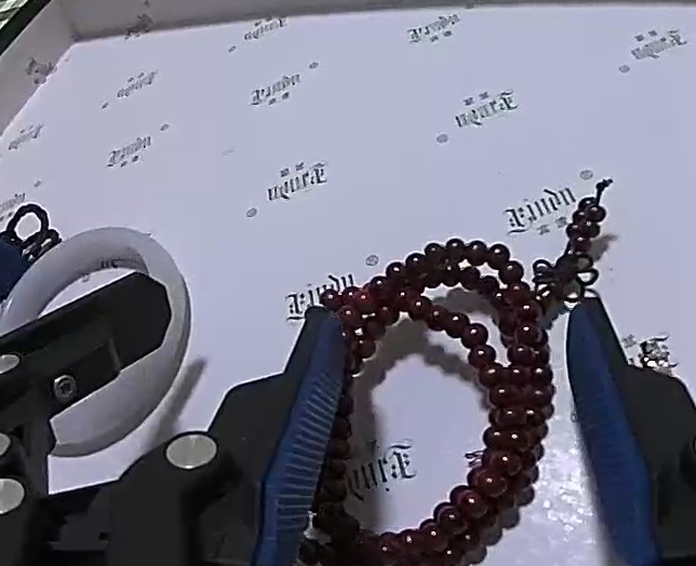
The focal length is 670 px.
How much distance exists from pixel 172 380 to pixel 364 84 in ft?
0.37

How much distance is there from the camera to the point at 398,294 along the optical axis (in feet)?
0.47

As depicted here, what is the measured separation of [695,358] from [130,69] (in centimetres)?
24.5

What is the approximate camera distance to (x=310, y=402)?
0.10 metres

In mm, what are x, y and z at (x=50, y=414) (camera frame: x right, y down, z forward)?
(-55, 26, 113)

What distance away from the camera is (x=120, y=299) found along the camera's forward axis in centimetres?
14.1

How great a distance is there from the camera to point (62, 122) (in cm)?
26.1

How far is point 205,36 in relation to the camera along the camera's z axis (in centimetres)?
26.2

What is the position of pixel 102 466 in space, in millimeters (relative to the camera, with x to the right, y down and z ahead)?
(-65, 49, 161)

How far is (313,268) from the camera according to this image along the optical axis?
0.17m

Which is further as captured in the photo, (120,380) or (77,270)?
(77,270)

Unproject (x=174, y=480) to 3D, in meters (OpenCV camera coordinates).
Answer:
(-0.022, 0.025, 0.079)

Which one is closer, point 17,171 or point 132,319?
point 132,319

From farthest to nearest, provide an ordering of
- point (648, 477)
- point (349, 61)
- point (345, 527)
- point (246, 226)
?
point (349, 61) → point (246, 226) → point (345, 527) → point (648, 477)

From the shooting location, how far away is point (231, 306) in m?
0.18

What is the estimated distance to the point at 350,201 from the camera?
0.603ft

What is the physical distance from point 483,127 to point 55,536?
153 mm

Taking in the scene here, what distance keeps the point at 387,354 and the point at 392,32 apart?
0.412 ft

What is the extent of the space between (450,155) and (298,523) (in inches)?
4.79

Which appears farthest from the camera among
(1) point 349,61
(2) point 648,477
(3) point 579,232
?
(1) point 349,61

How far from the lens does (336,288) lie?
0.17m

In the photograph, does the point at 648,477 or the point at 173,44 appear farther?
the point at 173,44
